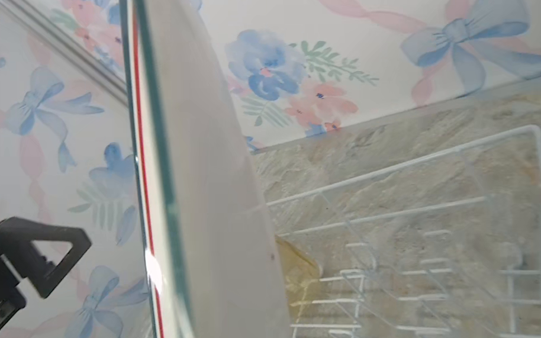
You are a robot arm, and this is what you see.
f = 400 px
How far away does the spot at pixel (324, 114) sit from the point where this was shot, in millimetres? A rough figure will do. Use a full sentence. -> The scene depth at the spot at pixel (324, 114) is 686 mm.
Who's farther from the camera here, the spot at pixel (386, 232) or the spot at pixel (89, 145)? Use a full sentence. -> Given the spot at pixel (386, 232) and the spot at pixel (89, 145), the farther one from the lens is the spot at pixel (89, 145).
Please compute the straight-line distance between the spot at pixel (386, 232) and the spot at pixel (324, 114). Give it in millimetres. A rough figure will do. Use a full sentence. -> From the spot at pixel (386, 232) to the spot at pixel (324, 114) it is 270 mm.
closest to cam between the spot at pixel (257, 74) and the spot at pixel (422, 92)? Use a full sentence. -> Of the spot at pixel (257, 74) and the spot at pixel (422, 92), nearest the camera position is the spot at pixel (422, 92).
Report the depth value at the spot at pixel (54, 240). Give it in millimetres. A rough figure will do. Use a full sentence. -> Seen from the camera, the spot at pixel (54, 240) lies at a depth of 304 mm.
